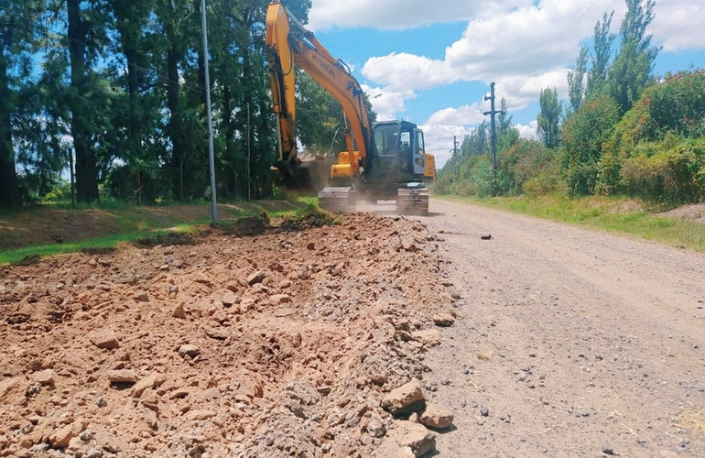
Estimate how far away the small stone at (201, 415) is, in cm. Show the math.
Edge pixels: (187, 414), (216, 414)
Real span ≈ 20.6 cm
Span in the image = 216 - 187 = 29 px
Focal length ≈ 540 px
Depth = focal length · real span / span in the image = 540 · 20.6 / 29 = 383.6 cm
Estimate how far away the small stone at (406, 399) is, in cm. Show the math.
Edge pixels: (383, 409), (423, 390)
Real span ≈ 29.5 cm
Span in the image = √((423 - 383)² + (409 - 390)²) = 44 px
Depth = focal length · real span / span in the image = 540 · 29.5 / 44 = 362.0 cm
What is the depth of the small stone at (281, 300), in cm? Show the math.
Edge pixels: (269, 301), (290, 296)
Real span ≈ 27.5 cm
Span in the image = √((290 - 269)² + (301 - 296)²) = 22 px
Depth = focal length · real span / span in the image = 540 · 27.5 / 22 = 675.0 cm
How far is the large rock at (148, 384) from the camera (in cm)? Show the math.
Edge pixels: (130, 394), (164, 374)
Real span ≈ 31.4 cm
Span in the image = √((164 - 130)² + (394 - 374)²) = 39 px
Depth = focal length · real span / span in the image = 540 · 31.4 / 39 = 434.8 cm
